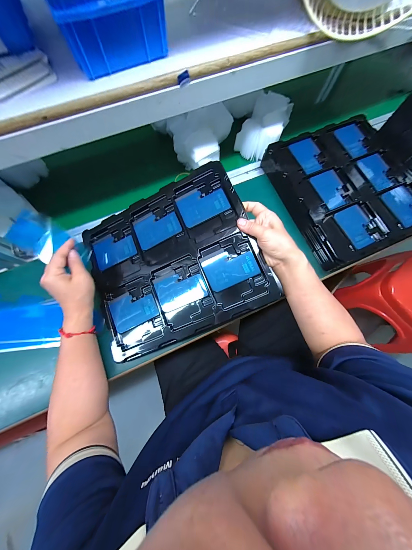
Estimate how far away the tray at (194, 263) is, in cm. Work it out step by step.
Opposite edges: (102, 313), (256, 241)
True span ≈ 32.1 cm
Apparent span = sqrt((256 - 102)^2 + (313 - 241)^2) = 170 px
Focal length ≈ 200 px
Distance from the camera = focal length * true span / apparent span = 200 * 32.1 / 170 = 37.8 cm
